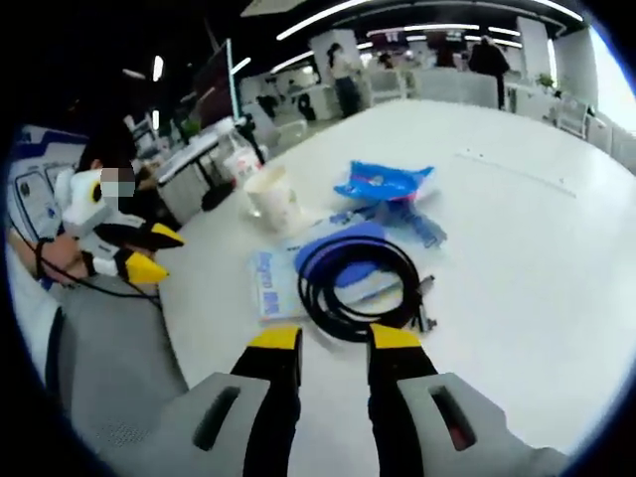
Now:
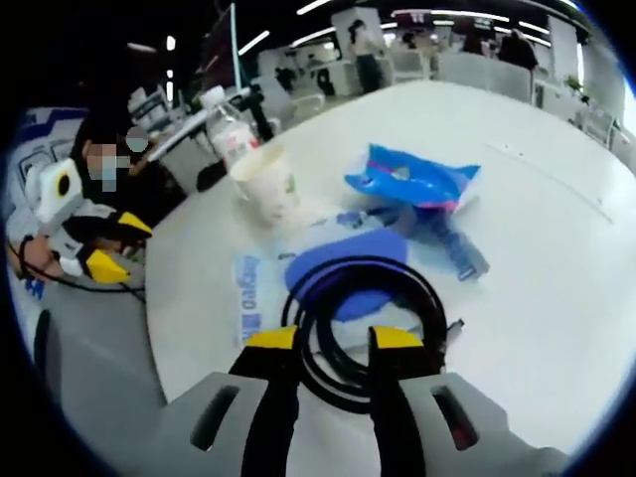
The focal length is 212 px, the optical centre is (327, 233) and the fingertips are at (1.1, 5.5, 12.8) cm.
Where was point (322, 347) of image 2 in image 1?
[330, 307]
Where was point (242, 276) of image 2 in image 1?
[260, 265]
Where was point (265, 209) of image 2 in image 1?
[274, 215]
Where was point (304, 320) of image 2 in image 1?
[313, 291]
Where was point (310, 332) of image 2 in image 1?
[318, 298]
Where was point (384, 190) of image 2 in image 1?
[364, 194]
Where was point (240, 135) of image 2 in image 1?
[248, 159]
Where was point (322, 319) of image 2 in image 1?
[327, 288]
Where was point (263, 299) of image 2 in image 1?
[277, 282]
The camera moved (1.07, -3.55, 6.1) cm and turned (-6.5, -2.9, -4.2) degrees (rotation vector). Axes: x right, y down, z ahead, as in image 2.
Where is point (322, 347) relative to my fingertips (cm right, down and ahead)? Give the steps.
Match in image 1: (330, 307)
Lens distortion: too large to triangulate
Depth: about 12.9 cm
Right of the camera: about -0.4 cm
Down from the camera: about 7.8 cm
Offset = (right, down, depth) - fingertips = (-0.4, 7.8, 12.9) - (1.1, 5.5, 12.8) = (-1.5, 2.3, 0.1) cm
Between the fingers? no
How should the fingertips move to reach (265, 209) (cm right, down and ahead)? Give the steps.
Match in image 1: (274, 215)
Lens distortion: small
With the camera's turn undone = (274, 215) rotated by (6.5, 2.9, 4.2) degrees = (287, 187)
Shift in x = 287 - 265 = 22 px
Pixels from centre = 287 - 327 = -40 px
Depth = (focal length * move right - pixels from centre * move ahead) / shift = (212 * 1.07 - (-40) * 6.1) / 22 = (226.84 - (-244)) / 22 = 470.84 / 22 = 21.4 cm
Right of the camera: about -6.5 cm
Down from the camera: about -2.5 cm
Offset = (right, down, depth) - fingertips = (-6.5, -2.5, 21.4) - (1.1, 5.5, 12.8) = (-7.6, -8.0, 8.6) cm
Between the fingers? no
